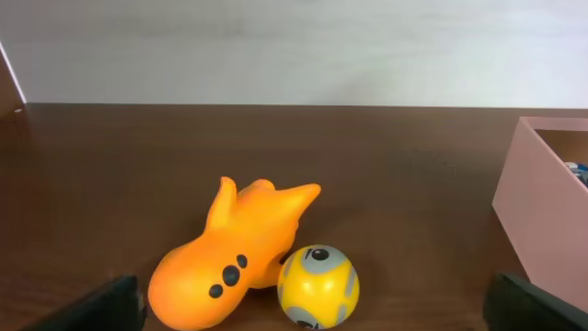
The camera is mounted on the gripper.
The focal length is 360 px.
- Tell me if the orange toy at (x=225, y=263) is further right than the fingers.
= no
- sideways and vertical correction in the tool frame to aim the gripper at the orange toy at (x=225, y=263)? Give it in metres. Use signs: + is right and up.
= (-0.061, -0.096)
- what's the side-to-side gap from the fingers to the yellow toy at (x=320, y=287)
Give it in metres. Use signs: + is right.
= 0.003
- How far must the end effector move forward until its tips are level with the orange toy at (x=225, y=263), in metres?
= 0.119
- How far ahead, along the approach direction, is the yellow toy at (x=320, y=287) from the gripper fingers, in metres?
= 0.108
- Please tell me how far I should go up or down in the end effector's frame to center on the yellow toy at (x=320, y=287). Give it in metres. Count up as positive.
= -0.107
